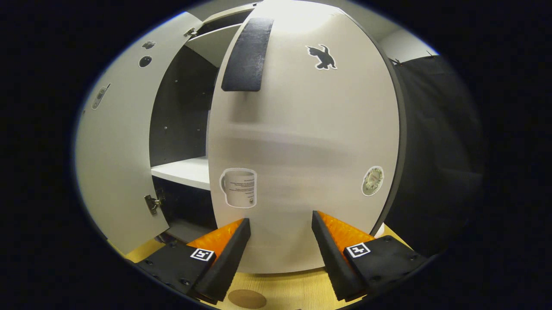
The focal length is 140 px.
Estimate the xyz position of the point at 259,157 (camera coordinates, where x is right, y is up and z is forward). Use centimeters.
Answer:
(-1.7, 0.1, 13.9)

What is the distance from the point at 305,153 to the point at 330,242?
98mm

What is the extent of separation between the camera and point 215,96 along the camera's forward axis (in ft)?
0.404

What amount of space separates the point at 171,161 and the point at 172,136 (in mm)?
77

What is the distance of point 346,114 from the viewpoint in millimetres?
134

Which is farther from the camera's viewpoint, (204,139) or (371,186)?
(204,139)

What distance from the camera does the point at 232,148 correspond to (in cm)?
13.6

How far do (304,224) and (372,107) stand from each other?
19.2 cm

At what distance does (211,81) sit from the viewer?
428mm

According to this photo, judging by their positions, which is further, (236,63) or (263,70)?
(263,70)

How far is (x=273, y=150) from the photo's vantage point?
0.453 feet

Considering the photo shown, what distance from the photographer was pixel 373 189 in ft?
0.510

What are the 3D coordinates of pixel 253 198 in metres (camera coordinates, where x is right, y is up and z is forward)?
(-0.026, -0.051, 0.146)

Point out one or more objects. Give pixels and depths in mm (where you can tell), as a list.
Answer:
- hinge [152,203]
- mug [239,187]: 142 mm
- cat [321,57]

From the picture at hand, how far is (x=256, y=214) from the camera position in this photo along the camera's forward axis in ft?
0.496

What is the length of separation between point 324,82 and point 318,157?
0.099 m

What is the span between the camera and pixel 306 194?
14.9 cm
